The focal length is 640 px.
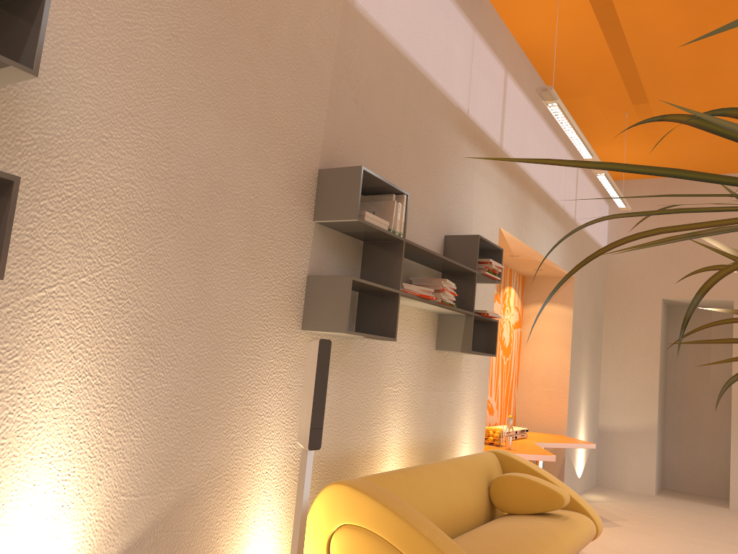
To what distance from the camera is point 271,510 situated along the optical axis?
2860 mm

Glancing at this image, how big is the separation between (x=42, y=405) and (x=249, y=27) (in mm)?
1696

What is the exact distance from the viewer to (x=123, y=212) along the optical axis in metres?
2.17

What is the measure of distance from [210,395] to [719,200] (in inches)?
320

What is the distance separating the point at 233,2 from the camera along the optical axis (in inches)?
103

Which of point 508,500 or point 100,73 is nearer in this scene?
point 100,73

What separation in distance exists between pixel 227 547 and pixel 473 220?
303 centimetres

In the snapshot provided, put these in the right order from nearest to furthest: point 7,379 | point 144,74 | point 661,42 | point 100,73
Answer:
1. point 7,379
2. point 100,73
3. point 144,74
4. point 661,42

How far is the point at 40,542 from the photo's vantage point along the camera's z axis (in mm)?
1935

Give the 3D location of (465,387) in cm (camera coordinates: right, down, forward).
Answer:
(72, 82, 477)

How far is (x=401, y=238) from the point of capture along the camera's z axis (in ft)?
11.0

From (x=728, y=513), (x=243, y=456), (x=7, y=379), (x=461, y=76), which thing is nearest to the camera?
(x=7, y=379)

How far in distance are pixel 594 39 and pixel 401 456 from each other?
3927mm

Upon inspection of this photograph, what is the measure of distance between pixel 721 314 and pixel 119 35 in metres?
9.13

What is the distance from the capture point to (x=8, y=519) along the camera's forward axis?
185 centimetres

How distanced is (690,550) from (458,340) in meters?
3.36

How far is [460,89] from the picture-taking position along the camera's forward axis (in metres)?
4.61

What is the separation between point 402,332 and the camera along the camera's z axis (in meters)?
3.90

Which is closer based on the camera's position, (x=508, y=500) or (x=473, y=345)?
(x=508, y=500)

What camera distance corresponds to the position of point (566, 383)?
7440 mm

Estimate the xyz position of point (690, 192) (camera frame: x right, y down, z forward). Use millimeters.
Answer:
(4381, -1156, 8721)

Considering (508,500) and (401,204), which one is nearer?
(401,204)

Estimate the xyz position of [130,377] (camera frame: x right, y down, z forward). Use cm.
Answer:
(-82, 35, 221)
